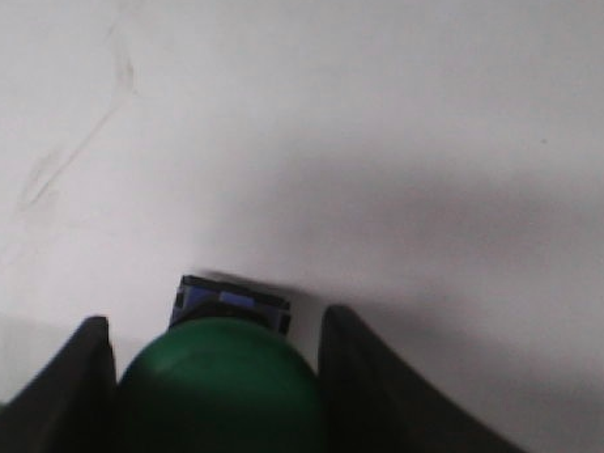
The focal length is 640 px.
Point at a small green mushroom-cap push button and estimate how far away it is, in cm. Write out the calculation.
Location: (220, 418)
Opposite edges: (115, 416), (323, 416)
Size in pixels = 323 - 115 = 208 px
True size ~ 3.3 cm
Distance from the camera = focal length * true size / size in pixels = 640 * 3.3 / 208 = 10.2 cm
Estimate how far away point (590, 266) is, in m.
0.18
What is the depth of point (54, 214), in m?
0.19
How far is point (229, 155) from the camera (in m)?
0.19
